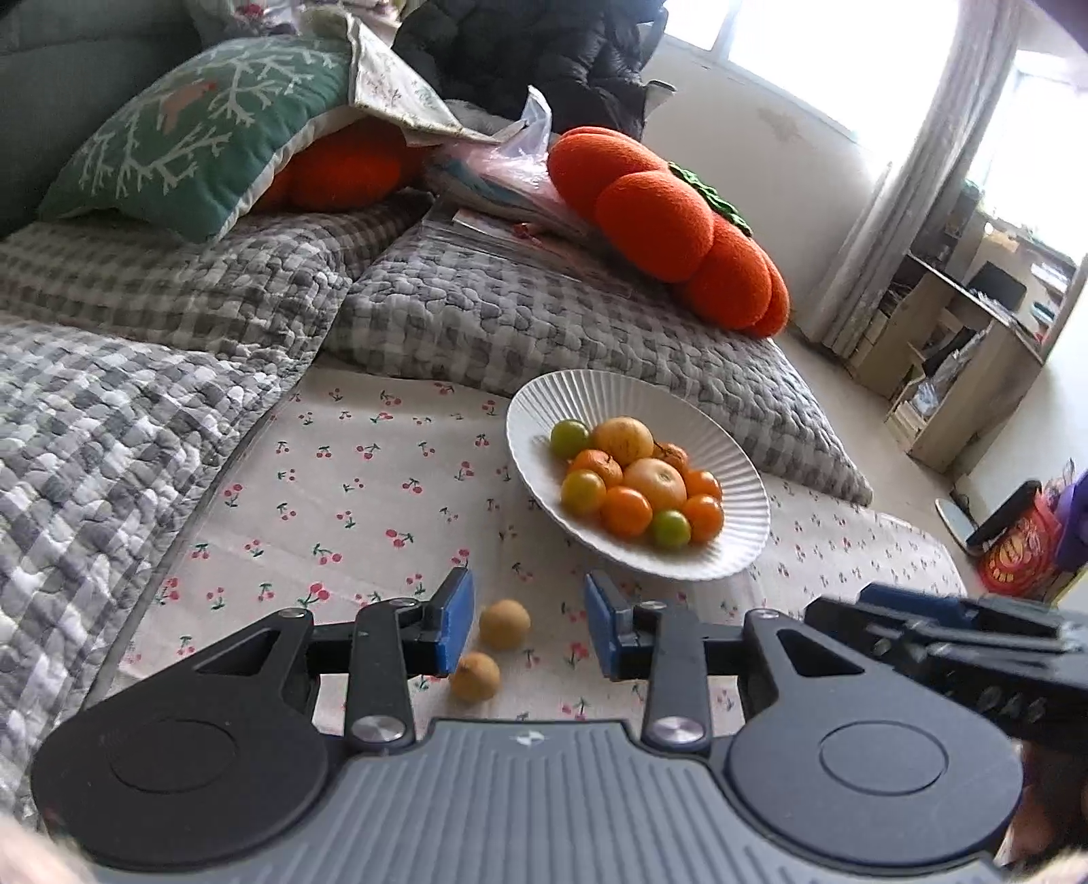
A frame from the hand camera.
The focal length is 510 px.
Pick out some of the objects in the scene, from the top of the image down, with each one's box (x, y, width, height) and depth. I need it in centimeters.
1. black jacket: [393, 0, 270, 138], 89.8 cm
2. green pillow: [39, 36, 321, 205], 30.9 cm
3. clear plastic bag: [426, 87, 170, 156], 56.5 cm
4. orange plush pillow: [547, 126, 242, 211], 45.7 cm
5. gray checkered cushion: [325, 226, 547, 279], 40.1 cm
6. white paper plate: [507, 370, 263, 211], 41.9 cm
7. brown round fruit: [591, 416, 63, 52], 35.7 cm
8. green tomato: [550, 420, 40, 40], 35.6 cm
9. orange tomato: [653, 441, 37, 34], 37.6 cm
10. orange tomato: [568, 449, 55, 39], 33.6 cm
11. brown round fruit: [624, 458, 63, 55], 33.7 cm
12. orange tomato: [683, 470, 39, 30], 35.9 cm
13. orange tomato: [600, 486, 53, 52], 31.5 cm
14. orange tomato: [681, 494, 43, 49], 32.6 cm
15. green tomato: [651, 510, 41, 39], 31.4 cm
16. brown round fruit: [479, 599, 52, 52], 26.0 cm
17. brown round fruit: [449, 651, 52, 52], 23.1 cm

